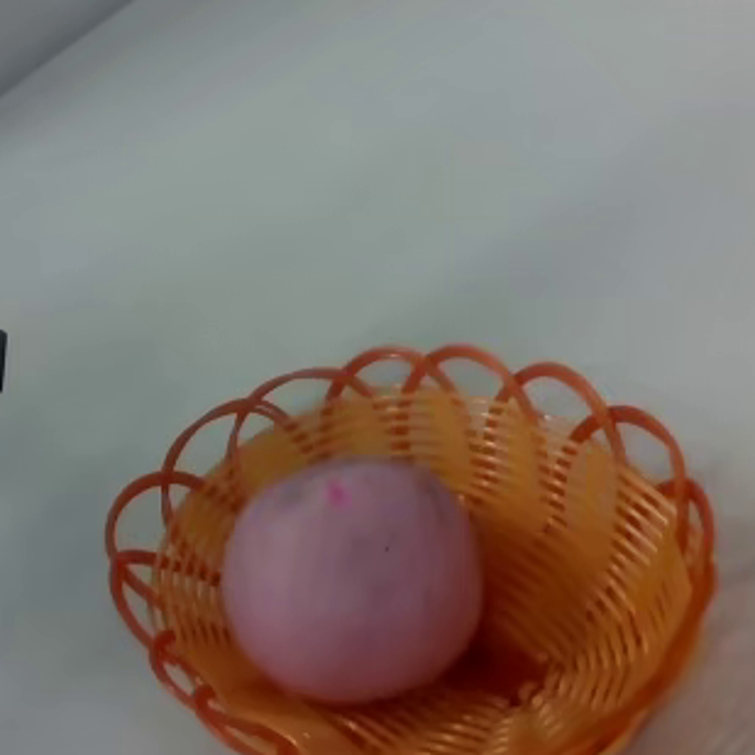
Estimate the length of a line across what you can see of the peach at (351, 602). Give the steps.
Actual span ~ 6.1 cm
Edges: (351, 458), (351, 704)
Span in pixels = 704 - 458 = 246 px
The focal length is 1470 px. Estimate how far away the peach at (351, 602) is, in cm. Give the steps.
Distance = focal length * actual span / span in pixels = 1470 * 6.1 / 246 = 36.5 cm
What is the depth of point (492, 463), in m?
0.394
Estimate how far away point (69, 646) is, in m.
0.460
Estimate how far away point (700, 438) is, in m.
0.394
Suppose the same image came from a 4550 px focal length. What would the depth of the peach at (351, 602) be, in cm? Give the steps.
Distance = focal length * actual span / span in pixels = 4550 * 6.1 / 246 = 112.8 cm
